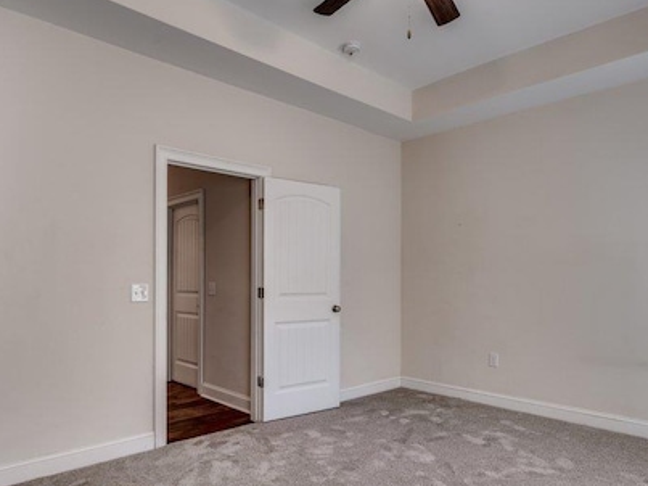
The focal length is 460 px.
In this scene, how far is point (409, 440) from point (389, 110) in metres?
2.90

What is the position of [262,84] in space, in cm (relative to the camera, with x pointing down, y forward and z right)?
(-129, 376, -50)

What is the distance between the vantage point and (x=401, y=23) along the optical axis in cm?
342

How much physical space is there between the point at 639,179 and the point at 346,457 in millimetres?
3090

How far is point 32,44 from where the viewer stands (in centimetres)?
280

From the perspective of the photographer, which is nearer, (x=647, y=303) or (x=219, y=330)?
(x=647, y=303)

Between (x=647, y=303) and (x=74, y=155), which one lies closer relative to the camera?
(x=74, y=155)

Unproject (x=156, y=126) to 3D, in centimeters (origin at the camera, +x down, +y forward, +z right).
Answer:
(-85, 334, -123)

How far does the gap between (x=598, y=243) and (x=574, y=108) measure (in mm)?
1181

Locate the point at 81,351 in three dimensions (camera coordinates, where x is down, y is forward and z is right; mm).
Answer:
(702, 2876, -1572)

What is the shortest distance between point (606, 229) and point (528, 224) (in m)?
0.63

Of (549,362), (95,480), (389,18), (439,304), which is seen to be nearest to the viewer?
(95,480)

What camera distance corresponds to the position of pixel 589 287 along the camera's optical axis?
3.87 meters

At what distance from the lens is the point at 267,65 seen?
3411mm

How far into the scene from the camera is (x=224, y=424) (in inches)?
148

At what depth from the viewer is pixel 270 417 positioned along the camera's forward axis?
380 cm

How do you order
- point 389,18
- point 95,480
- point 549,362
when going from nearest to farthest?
point 95,480 → point 389,18 → point 549,362

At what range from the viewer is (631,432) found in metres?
3.55

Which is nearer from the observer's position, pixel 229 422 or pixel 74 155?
pixel 74 155

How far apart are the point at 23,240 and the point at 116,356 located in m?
0.94

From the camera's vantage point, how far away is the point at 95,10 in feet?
8.94

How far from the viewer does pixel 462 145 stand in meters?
4.77

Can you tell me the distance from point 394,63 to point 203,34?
1762mm
